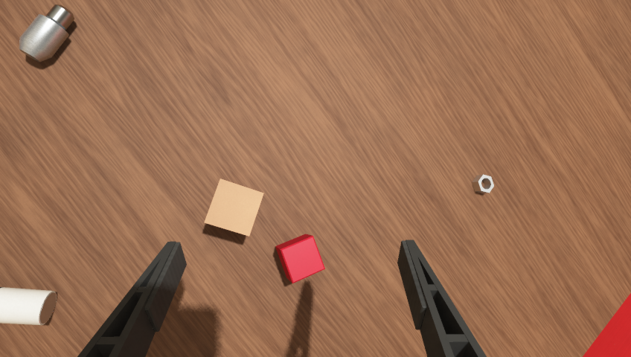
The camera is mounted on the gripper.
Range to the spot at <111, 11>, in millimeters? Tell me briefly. The estimated depth of the spot at <111, 11> from the camera is 258 millimeters.
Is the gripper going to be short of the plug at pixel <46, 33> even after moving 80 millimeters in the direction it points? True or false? True
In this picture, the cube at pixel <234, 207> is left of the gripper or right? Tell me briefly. For alignment with the cube at pixel <234, 207>, the direction of travel is left.
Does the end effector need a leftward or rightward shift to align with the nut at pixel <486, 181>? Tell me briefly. Measured against the claw, the nut at pixel <486, 181> lies right.
